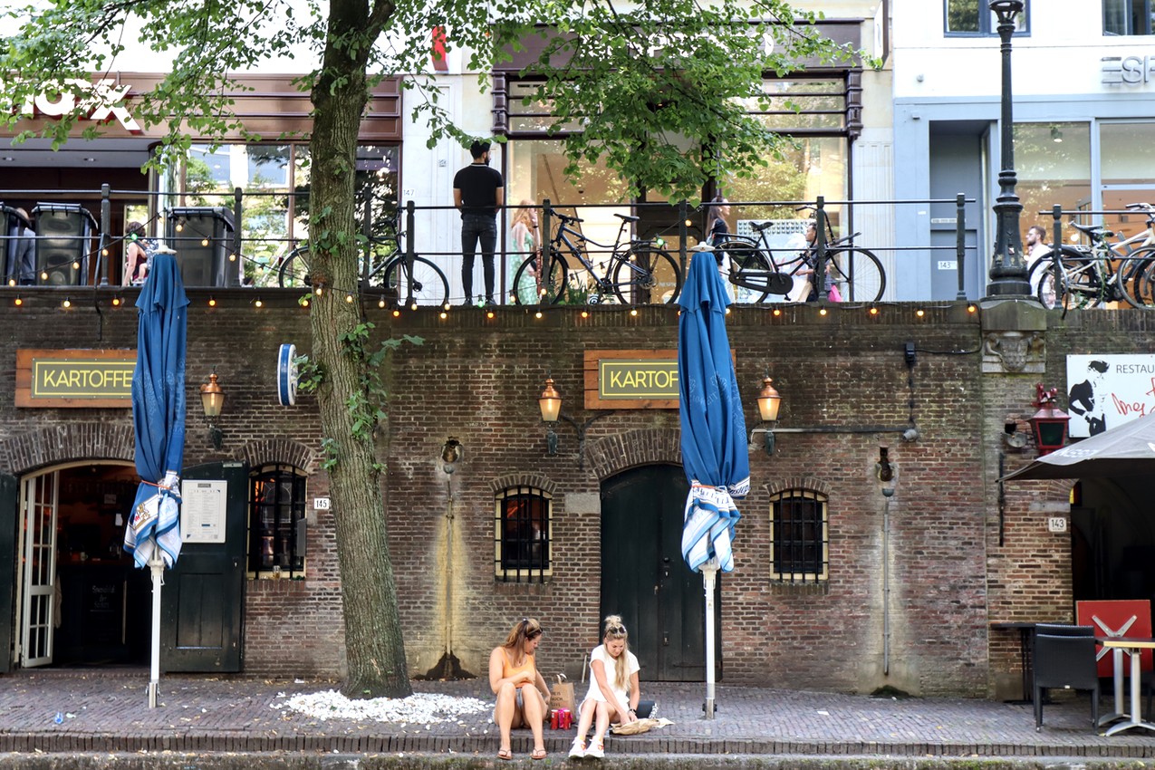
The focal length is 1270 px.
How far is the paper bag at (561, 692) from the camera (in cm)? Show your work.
Endpoints: (556, 675), (575, 717)
True size ≈ 44.4 cm
Apparent size = sqrt((575 - 556)^2 + (717 - 675)^2) = 46 px
Depth = focal length * true size / apparent size = 1270 * 44.4 / 46 = 1225.8 cm
